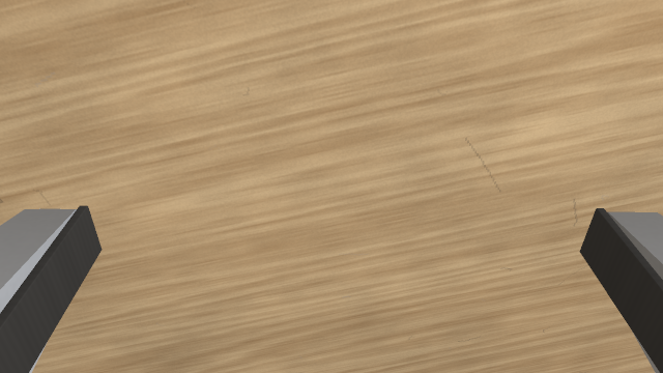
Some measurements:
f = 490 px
Give me the side offset to pixel x=378, y=194, measured from the fingertips. Reply in plain English.
The side offset from the fingertips to pixel x=378, y=194 works out to 17 mm to the right.
pixel x=427, y=285 or pixel x=600, y=110 closer to fingers
Reply in plain English.
Relative to the fingertips, the closer of pixel x=427, y=285 and pixel x=600, y=110 is pixel x=600, y=110.
Along the gripper's forward direction, how far do the fingertips have left to pixel x=378, y=194? Reply in plain English.
The axial distance from the jaws to pixel x=378, y=194 is 97 mm.
